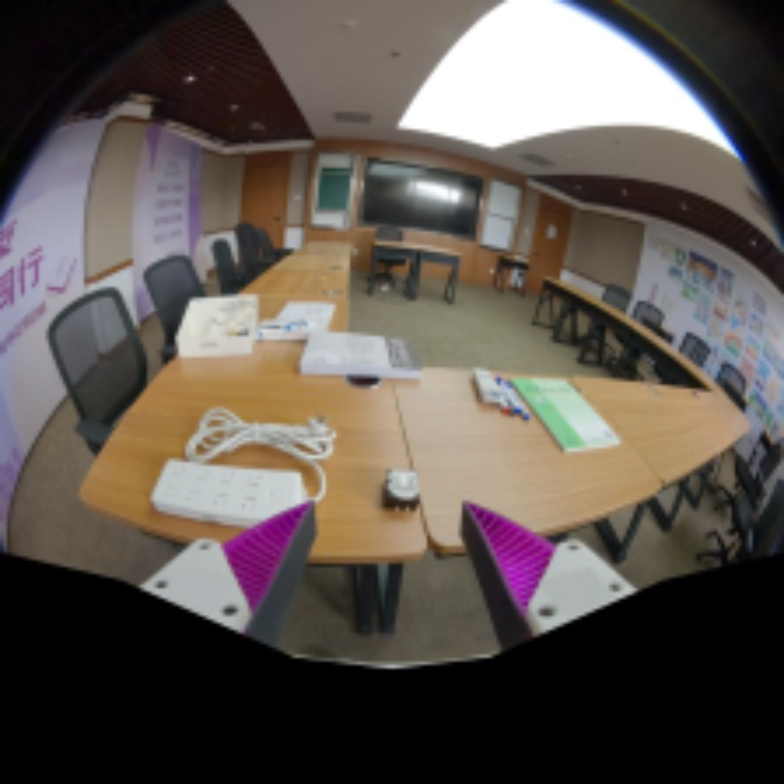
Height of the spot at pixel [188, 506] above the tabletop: 27 millimetres
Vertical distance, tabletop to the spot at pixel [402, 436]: 0 millimetres
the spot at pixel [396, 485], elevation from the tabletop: 27 millimetres
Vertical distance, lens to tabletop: 355 millimetres
